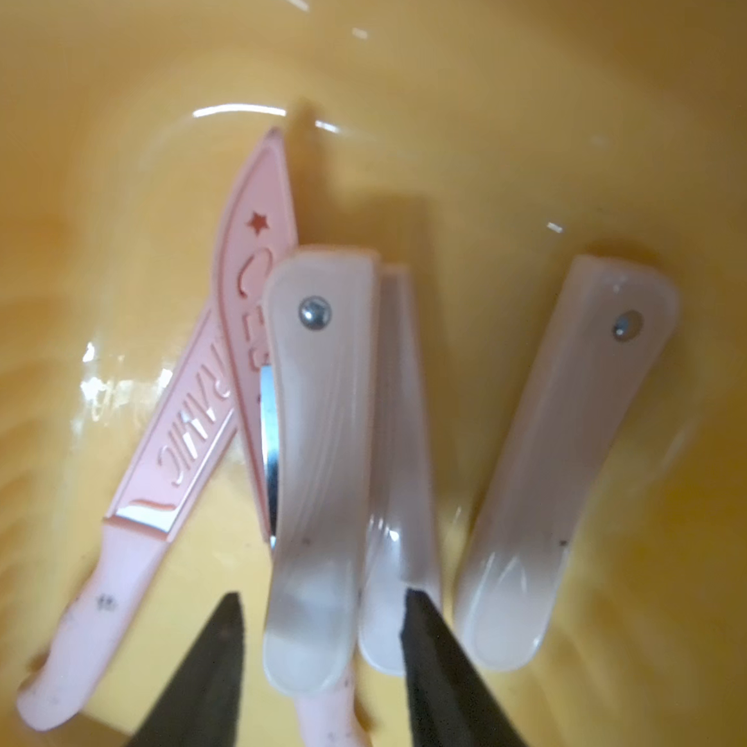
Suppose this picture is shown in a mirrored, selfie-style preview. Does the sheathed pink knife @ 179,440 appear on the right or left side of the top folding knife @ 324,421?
right
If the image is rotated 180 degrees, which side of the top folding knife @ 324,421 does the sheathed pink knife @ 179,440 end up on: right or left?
right
